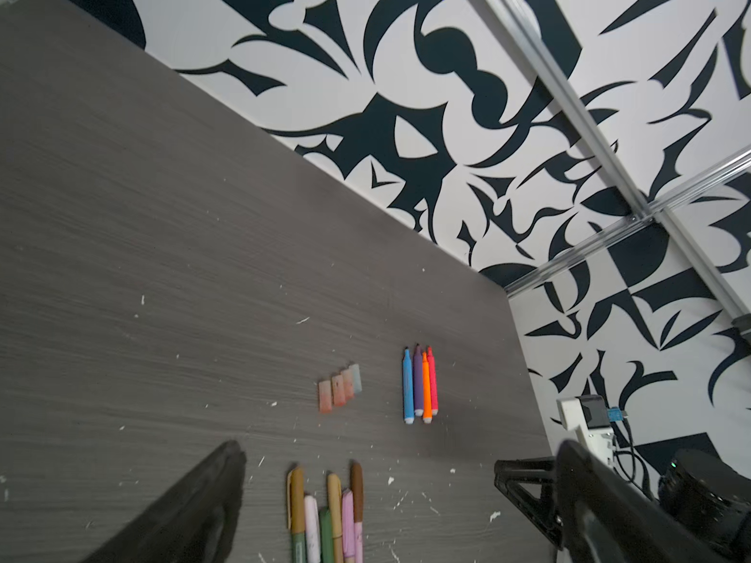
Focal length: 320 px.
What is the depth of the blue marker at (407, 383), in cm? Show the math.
True size ≈ 11.8 cm
Endpoints: (406, 348), (409, 423)
Size in the image = √((409 - 406)² + (423 - 348)²) = 75 px
Distance from the camera = focal length · true size / size in the image = 320 · 11.8 / 75 = 50.3 cm
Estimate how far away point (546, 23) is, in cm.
53.6
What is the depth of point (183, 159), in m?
0.460
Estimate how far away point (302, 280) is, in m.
0.505
